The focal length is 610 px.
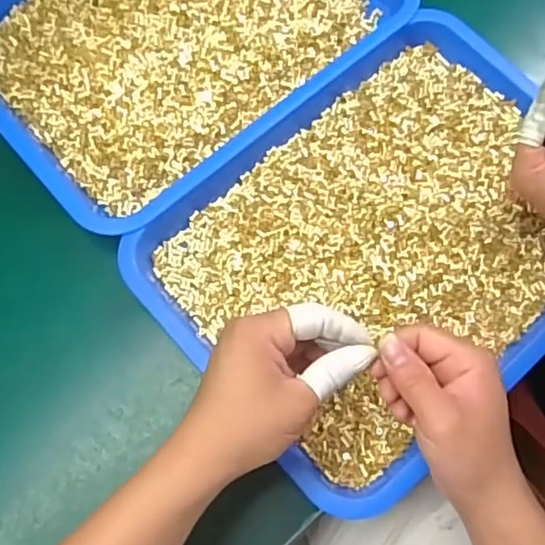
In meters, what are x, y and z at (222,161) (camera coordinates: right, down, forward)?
(-0.043, -0.097, 0.532)

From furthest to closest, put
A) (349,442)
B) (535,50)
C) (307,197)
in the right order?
(535,50)
(307,197)
(349,442)

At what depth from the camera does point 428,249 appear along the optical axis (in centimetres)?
50.6

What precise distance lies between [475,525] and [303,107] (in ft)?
1.207

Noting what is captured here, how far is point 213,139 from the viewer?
0.547 m

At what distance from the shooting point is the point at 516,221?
517mm

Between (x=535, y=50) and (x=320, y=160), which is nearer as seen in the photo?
(x=320, y=160)

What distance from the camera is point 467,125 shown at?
21.44 inches

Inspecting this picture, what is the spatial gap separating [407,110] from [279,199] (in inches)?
5.74

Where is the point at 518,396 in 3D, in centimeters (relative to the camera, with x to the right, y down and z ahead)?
(36.3, 18.3, 87.6)

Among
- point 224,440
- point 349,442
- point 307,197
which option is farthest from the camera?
point 307,197

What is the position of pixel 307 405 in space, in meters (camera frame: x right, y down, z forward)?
(0.021, 0.079, 0.360)

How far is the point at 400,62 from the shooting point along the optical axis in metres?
0.573

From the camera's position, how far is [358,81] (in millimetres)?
562

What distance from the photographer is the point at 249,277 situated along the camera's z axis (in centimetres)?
51.0

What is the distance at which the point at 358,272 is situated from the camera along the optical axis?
0.502 metres

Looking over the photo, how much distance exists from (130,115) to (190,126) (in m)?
0.054

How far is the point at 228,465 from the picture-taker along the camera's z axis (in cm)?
34.9

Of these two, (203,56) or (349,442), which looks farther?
(203,56)

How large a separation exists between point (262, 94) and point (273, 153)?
61 millimetres

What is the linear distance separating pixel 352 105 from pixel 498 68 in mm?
137

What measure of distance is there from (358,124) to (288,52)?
9.5 centimetres
